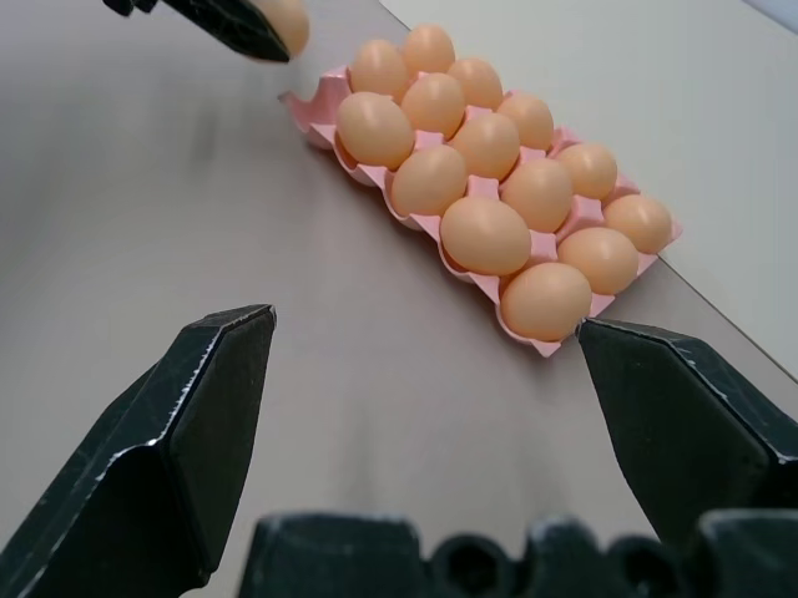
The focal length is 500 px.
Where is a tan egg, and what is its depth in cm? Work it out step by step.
Pixel: (486, 239)
Edges: (440, 235), (529, 235)
Size in the image = 529 − 440 = 89 px
Physical size ≈ 4.5 cm
Distance from the camera = focal length × physical size / size in the image = 500 × 4.5 / 89 = 25.3 cm
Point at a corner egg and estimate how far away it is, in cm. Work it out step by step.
Pixel: (430, 180)
Edges: (393, 180), (466, 180)
Size in the image = 466 − 393 = 73 px
Physical size ≈ 4.1 cm
Distance from the camera = focal length × physical size / size in the image = 500 × 4.1 / 73 = 28.1 cm
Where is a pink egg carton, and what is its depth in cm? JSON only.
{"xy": [314, 117], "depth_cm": 32.8}
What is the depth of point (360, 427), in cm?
23.4
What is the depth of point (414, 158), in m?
0.28
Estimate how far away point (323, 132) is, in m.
0.29
